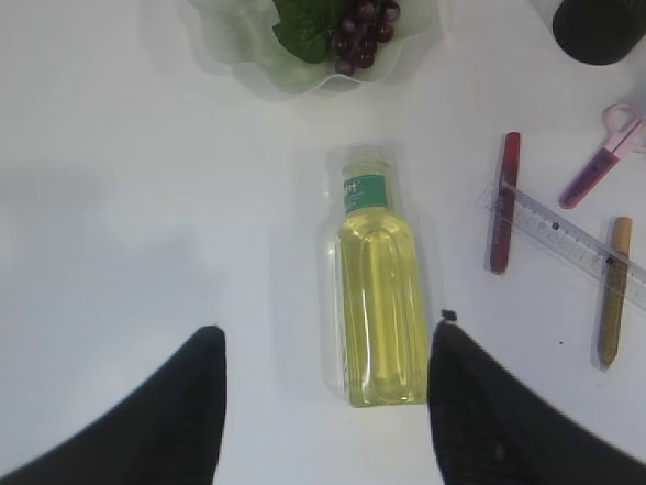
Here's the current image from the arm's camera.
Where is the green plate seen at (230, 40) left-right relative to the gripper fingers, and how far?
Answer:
The left/right gap between the gripper fingers and the green plate measures 0.084 meters to the left.
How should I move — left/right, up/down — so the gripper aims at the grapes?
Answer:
Pointing the fingers straight at the grapes calls for a shift of 0.024 meters to the right and 0.061 meters up.
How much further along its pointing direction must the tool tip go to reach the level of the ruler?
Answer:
The forward offset of the ruler from the gripper's fingertips along the approach axis is 0.319 meters.
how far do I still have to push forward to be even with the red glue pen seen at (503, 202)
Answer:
The fingertips would draw level with the red glue pen seen at (503, 202) after a forward move of 0.340 meters.
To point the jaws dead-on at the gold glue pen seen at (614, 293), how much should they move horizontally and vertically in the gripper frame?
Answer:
The alignment correction needed for the gold glue pen seen at (614, 293) in the end effector's frame is 0.236 meters to the right and 0.141 meters down.
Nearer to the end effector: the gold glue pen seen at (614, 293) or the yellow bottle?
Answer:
Out of the yellow bottle and the gold glue pen seen at (614, 293), the TCP is closer to the yellow bottle.
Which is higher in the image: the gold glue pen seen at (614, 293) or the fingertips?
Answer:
The gold glue pen seen at (614, 293) is higher in the image.
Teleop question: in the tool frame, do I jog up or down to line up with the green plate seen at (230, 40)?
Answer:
In the gripper's frame, the vertical direction toward the green plate seen at (230, 40) is up.
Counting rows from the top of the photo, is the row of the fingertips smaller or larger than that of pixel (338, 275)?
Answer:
The row number is larger for the fingertips.
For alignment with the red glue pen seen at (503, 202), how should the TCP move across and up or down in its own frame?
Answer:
In the tool frame, pointing the fingers straight at the red glue pen seen at (503, 202) calls for a shift of 0.155 meters to the right and 0.081 meters down.
